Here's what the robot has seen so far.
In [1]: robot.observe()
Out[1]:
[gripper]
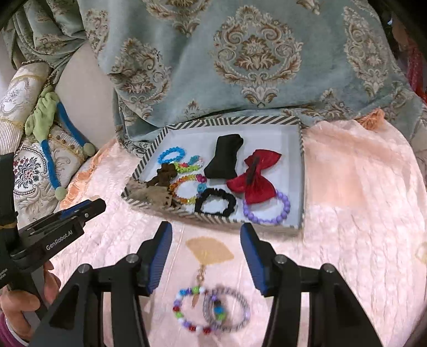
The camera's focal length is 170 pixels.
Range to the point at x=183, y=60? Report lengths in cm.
36.0 cm
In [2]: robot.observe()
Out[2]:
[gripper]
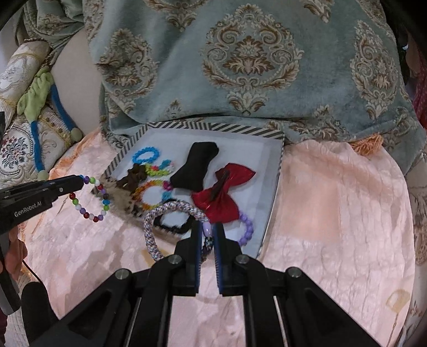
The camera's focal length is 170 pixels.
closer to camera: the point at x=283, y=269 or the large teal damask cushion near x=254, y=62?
the point at x=283, y=269
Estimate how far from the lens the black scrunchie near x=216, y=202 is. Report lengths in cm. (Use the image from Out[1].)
27.3 cm
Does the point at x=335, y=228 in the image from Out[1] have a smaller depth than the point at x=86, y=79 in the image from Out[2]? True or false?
true
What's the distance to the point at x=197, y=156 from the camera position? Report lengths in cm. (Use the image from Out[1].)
34.8 cm
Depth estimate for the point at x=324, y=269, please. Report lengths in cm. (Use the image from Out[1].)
6.1 cm
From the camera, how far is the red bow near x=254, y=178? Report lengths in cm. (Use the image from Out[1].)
25.6 cm
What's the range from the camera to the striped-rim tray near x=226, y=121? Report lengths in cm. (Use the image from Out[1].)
37.0 cm
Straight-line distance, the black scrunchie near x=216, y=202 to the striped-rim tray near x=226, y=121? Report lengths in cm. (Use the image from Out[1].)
19.2 cm
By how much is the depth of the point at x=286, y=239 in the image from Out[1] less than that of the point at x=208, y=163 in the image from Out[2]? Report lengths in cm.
9.9 cm
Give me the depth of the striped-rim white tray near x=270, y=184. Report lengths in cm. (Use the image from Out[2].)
25.4 cm
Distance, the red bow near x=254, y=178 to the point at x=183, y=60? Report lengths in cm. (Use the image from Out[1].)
34.4 cm
